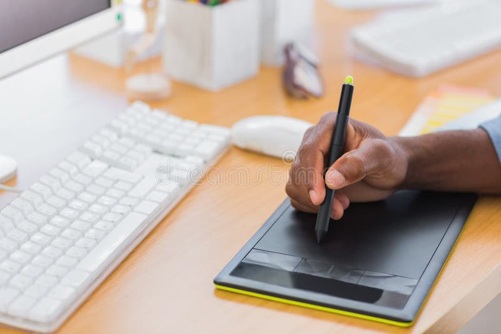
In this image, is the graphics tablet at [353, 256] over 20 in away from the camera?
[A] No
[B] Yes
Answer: B
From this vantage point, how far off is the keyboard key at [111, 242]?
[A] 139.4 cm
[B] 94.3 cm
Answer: B
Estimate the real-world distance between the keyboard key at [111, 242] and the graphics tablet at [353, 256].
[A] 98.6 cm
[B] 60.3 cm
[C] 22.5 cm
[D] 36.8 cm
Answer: C
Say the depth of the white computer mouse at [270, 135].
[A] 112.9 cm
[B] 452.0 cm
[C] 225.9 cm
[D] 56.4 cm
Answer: A
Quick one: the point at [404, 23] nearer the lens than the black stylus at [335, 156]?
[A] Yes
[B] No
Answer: B
